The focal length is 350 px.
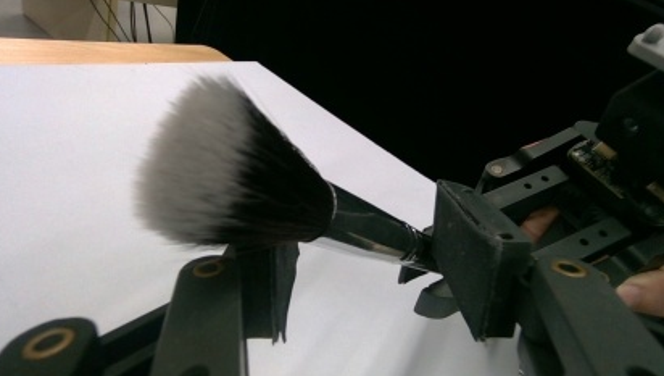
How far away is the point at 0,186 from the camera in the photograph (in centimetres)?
21.7

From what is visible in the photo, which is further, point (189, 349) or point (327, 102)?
point (327, 102)

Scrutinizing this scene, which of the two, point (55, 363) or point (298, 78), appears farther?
point (298, 78)

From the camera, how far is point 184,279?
68 mm

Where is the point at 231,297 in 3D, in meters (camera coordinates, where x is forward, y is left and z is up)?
(0.063, 0.018, -0.020)

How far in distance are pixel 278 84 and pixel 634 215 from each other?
48.3 centimetres

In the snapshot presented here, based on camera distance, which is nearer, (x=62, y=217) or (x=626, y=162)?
(x=626, y=162)

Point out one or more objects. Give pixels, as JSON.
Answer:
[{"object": "ferrule", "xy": [368, 229]}]

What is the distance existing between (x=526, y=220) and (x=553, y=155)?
0.115ft

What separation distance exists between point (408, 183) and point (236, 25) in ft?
3.689

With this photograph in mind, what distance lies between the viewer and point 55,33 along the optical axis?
153.7 cm

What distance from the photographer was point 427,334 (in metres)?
0.270

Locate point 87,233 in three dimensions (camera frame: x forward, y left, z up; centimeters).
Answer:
(21.7, 15.3, -2.8)

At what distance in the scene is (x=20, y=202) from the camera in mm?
214

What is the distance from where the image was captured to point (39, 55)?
1.234 feet

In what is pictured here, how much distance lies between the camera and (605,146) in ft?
0.542

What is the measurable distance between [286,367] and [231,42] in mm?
1358

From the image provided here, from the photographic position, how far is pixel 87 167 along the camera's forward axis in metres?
0.259
